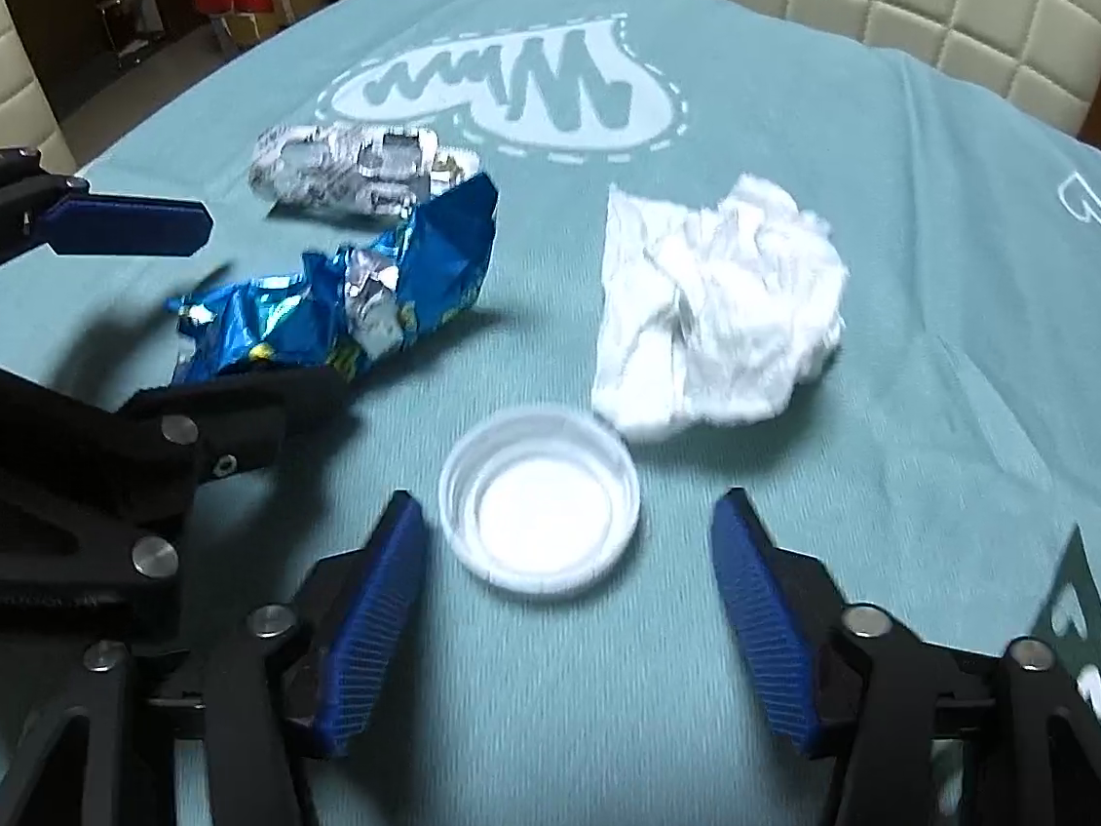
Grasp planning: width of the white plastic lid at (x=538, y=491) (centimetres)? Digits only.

4.1

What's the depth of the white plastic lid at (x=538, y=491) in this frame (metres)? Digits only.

0.125

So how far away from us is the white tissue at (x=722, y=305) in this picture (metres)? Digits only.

0.125

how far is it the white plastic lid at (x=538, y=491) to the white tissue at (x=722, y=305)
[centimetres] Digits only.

5.5

